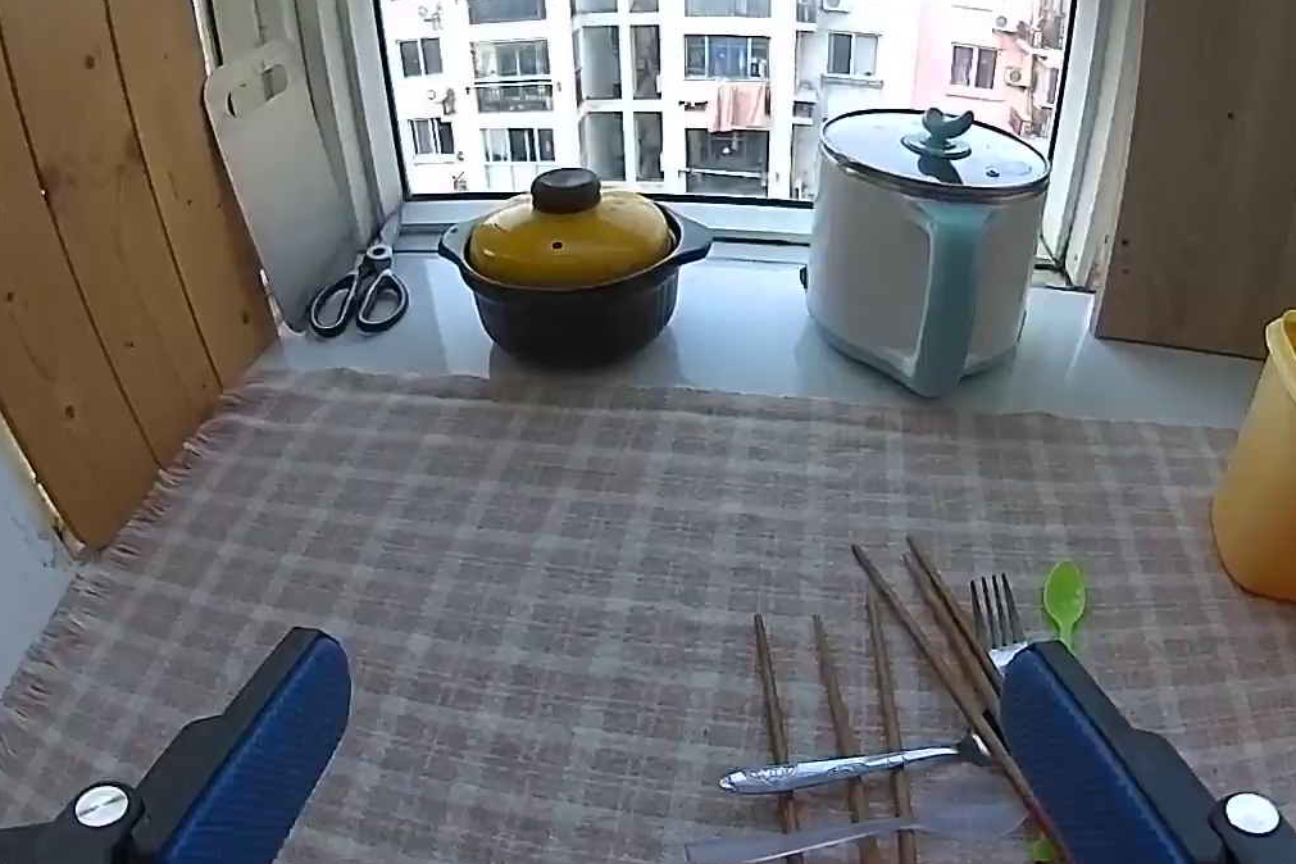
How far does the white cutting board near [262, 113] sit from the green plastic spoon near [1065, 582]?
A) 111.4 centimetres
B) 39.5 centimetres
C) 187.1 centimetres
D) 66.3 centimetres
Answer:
D
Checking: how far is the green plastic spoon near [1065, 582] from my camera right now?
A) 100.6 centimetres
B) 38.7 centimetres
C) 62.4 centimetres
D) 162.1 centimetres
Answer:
B
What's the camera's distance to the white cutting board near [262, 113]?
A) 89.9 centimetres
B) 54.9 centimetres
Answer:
B
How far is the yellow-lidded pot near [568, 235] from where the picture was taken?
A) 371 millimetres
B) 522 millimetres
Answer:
B
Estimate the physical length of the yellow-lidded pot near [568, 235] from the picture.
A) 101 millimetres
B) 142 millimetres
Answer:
B
